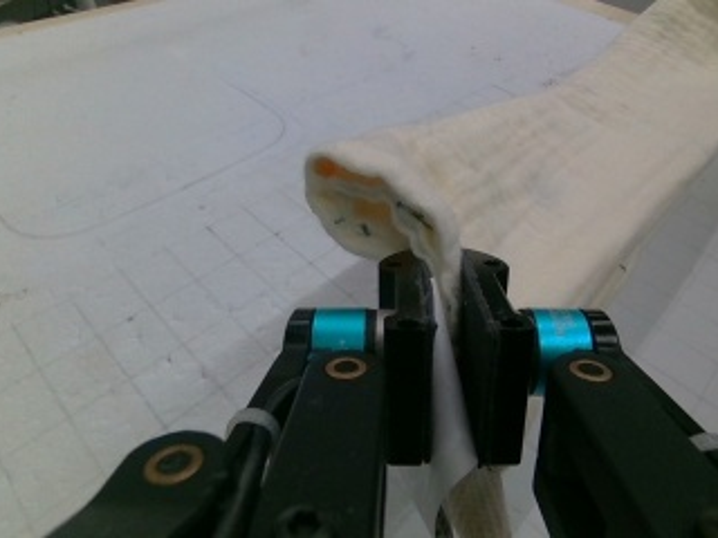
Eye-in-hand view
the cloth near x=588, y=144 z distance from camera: 19 cm
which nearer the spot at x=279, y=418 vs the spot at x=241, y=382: the spot at x=279, y=418
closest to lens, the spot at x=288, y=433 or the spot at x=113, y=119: the spot at x=288, y=433
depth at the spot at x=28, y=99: 29 cm
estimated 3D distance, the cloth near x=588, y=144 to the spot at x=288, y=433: 18 cm
